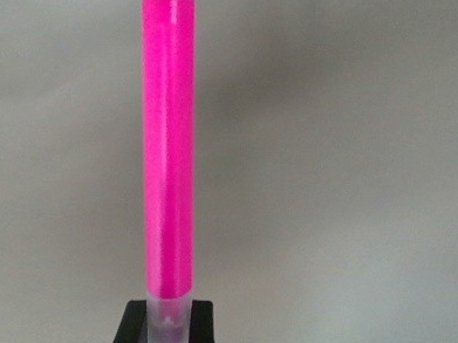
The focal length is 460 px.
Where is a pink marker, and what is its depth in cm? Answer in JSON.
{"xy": [168, 7], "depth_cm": 11.4}
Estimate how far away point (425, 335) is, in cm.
51.4
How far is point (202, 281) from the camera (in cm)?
47.5
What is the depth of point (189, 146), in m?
0.13
